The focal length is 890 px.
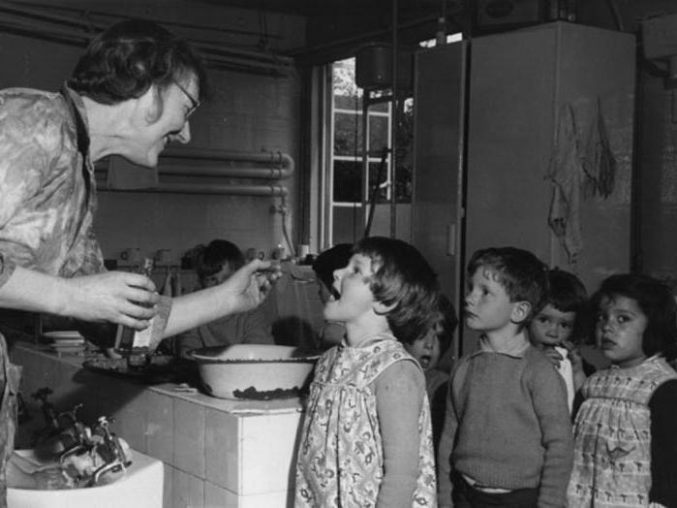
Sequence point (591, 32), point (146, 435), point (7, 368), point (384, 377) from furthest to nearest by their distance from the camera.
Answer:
point (591, 32) → point (146, 435) → point (384, 377) → point (7, 368)

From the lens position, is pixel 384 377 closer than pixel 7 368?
No

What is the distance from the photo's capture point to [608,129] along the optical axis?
5054 mm

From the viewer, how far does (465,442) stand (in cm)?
251

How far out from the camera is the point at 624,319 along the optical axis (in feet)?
9.01

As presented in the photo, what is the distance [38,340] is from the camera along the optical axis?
413 cm

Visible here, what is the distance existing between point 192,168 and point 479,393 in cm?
524

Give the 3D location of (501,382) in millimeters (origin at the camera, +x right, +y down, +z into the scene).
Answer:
(458, 361, 2506)

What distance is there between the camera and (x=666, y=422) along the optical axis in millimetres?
2554

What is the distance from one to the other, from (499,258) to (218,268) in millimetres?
2091

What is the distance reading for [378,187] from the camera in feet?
22.0

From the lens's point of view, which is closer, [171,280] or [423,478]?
[423,478]

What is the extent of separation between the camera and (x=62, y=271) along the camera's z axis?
1.84m

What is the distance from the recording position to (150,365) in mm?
3043

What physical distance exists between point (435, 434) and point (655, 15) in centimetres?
317

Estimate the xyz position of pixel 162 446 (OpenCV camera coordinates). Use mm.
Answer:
(-536, 584, 2703)

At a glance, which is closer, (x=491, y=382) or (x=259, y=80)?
(x=491, y=382)

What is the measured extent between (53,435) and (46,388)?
1.56ft

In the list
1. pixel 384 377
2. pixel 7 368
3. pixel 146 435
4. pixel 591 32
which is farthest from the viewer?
pixel 591 32

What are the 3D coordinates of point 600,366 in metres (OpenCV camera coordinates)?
(1.44, 0.62, 4.87)

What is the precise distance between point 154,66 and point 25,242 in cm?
44

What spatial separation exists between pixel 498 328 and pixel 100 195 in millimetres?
5260

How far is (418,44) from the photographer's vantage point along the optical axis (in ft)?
23.6
